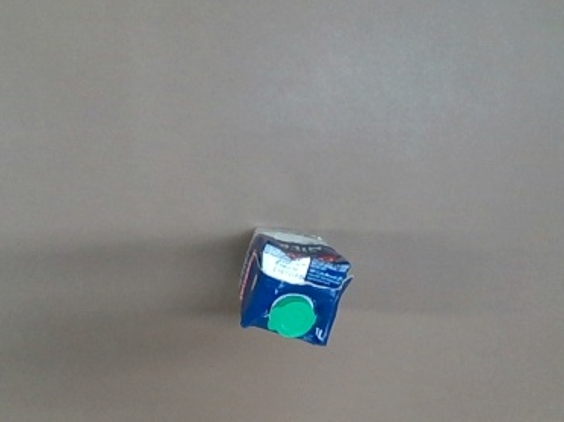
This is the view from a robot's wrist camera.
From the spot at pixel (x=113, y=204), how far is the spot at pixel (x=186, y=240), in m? 0.086 metres
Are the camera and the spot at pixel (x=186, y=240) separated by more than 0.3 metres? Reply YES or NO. YES
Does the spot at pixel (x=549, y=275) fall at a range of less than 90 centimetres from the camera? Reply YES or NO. YES
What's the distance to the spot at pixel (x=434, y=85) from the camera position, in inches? 24.0 inches
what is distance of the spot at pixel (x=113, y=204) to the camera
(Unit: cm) 61.8 centimetres
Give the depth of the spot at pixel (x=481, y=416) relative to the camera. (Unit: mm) 646 millimetres
